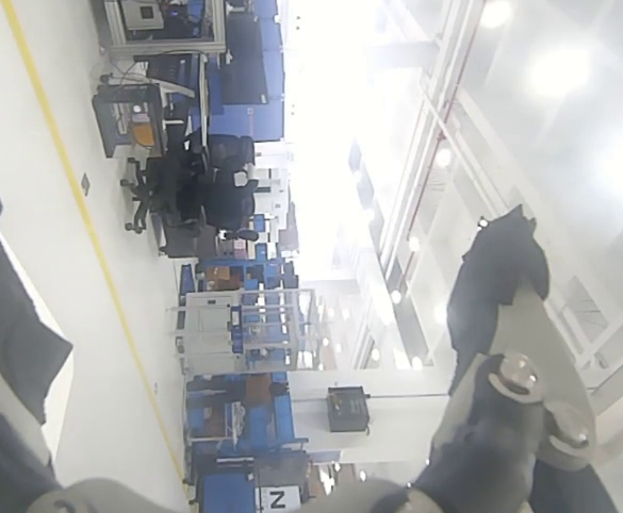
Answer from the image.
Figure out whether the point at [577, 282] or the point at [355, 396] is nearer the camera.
The point at [577, 282].

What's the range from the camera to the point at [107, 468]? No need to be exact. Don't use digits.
Three hundred twelve centimetres.

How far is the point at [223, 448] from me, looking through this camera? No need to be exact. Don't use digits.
Six hundred twenty-four centimetres.

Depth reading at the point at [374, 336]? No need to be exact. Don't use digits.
Eight hundred twenty-nine centimetres.

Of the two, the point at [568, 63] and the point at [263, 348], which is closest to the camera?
The point at [568, 63].

